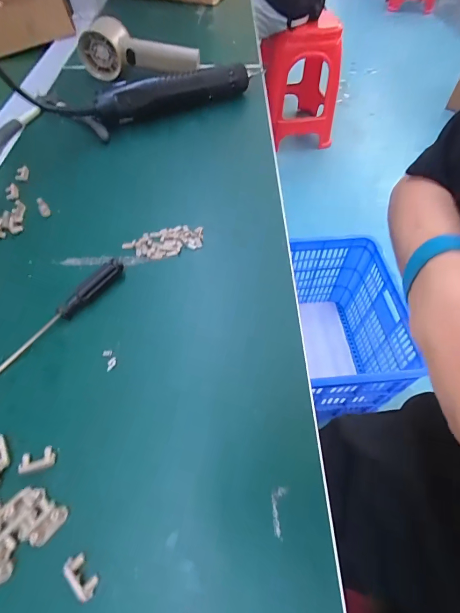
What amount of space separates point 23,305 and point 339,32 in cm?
158.0

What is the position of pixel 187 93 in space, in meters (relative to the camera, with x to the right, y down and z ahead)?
(-0.052, -0.261, 0.393)

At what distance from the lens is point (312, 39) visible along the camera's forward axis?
4.164ft

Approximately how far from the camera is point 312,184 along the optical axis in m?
1.733

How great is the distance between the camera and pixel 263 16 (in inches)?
46.36

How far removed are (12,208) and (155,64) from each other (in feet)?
0.979

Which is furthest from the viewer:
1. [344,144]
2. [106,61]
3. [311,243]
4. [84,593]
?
[344,144]

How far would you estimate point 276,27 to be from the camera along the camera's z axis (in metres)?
1.235

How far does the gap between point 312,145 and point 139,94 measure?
1.425 metres

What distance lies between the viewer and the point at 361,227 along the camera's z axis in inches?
74.11

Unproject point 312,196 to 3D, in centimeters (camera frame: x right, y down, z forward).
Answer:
(45.6, -61.1, 177.5)

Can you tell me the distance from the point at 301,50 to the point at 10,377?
5.359ft

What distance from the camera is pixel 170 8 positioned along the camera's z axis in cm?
61.6

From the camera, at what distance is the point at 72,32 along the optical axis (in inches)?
20.35

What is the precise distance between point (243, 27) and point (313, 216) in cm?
137.9

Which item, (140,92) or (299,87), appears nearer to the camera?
(140,92)

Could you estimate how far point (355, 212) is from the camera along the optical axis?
72.86 inches

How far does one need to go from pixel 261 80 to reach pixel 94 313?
38.3 centimetres

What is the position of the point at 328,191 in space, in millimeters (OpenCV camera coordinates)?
(545, -633, 1770)

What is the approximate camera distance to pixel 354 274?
3.148 feet

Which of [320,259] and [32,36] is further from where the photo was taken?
[320,259]

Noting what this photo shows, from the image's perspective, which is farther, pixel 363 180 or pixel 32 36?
pixel 363 180

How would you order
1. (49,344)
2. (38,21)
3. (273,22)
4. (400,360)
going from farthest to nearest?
(273,22) → (400,360) → (38,21) → (49,344)
